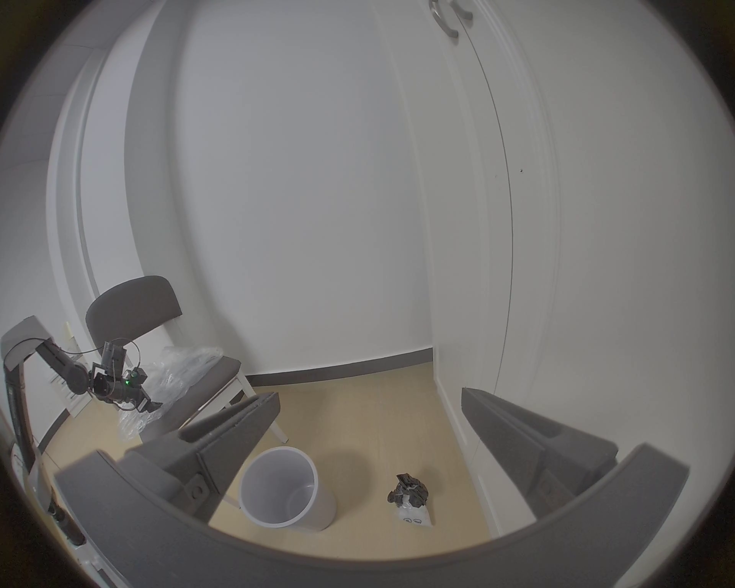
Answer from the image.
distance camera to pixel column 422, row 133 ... 37.2 centimeters
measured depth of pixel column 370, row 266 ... 82.1 centimeters
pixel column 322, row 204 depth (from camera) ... 72.8 centimeters
